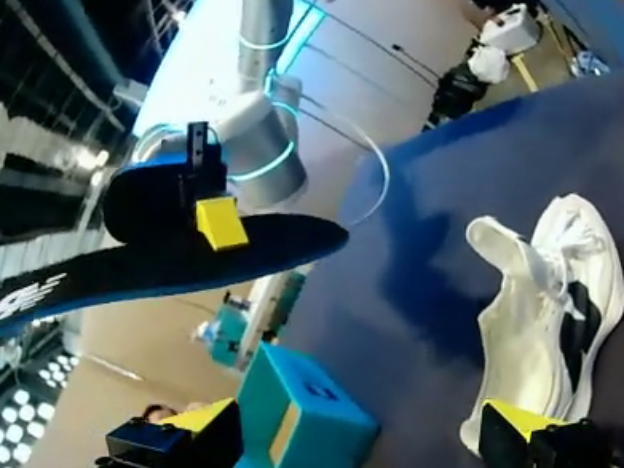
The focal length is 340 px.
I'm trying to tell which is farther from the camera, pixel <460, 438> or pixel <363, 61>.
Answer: pixel <363, 61>
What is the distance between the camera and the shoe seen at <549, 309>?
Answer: 8.2 inches
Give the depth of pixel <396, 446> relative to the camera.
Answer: 16.0 inches
